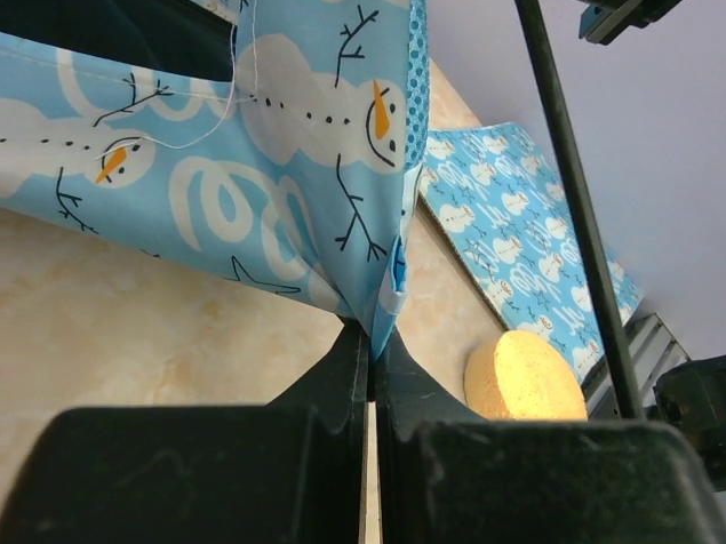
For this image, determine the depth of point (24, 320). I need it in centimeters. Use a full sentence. Along the camera's viewing axis, point (24, 320) is 23.9 centimeters out.
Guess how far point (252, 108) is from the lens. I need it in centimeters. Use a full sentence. The range from the camera to point (252, 108) is 12.1 centimeters.
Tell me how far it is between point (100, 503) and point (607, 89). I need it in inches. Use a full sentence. The 3D distance between point (100, 503) and point (607, 89) comes to 29.0 inches.
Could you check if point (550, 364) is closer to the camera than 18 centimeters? no
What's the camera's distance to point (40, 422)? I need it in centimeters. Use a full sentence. From where the picture was taken, point (40, 422) is about 22.1 centimeters away.
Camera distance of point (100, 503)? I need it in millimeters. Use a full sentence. The z-distance from the camera to point (100, 503) is 30 millimeters.
